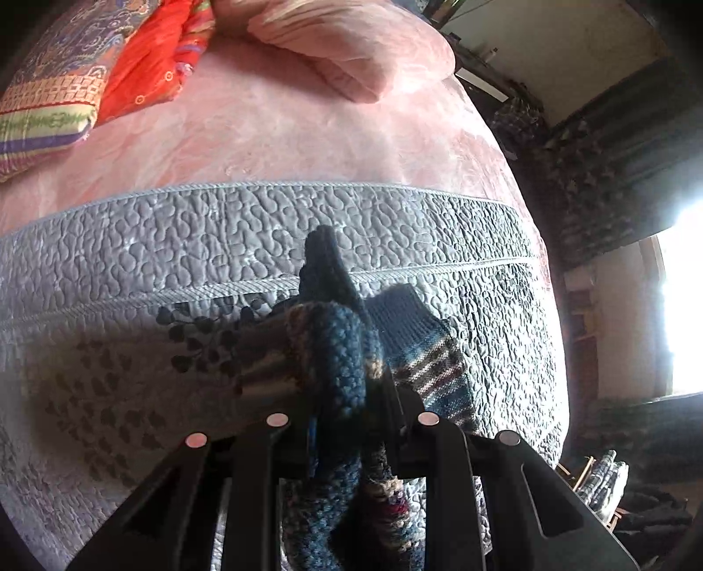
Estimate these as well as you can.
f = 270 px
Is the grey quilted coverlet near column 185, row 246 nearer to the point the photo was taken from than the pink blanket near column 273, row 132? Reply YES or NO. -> YES
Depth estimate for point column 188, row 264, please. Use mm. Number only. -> 282
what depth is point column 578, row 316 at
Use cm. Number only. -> 145
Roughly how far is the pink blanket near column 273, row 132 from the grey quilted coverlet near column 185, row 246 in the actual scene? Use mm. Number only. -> 239
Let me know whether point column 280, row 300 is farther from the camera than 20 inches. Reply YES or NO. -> NO
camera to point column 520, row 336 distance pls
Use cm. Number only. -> 51
